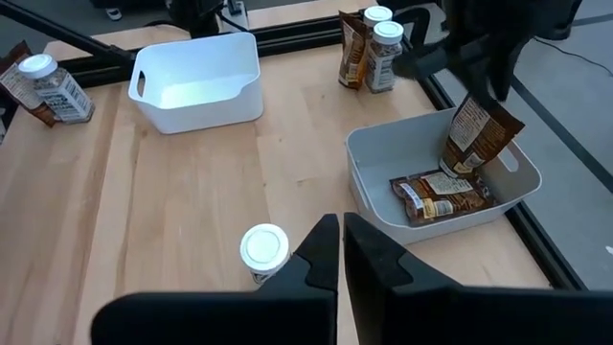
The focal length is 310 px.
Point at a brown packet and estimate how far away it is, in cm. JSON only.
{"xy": [484, 128], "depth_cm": 35.8}
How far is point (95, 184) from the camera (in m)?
0.456
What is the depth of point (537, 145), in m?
1.493
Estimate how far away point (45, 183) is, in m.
0.459
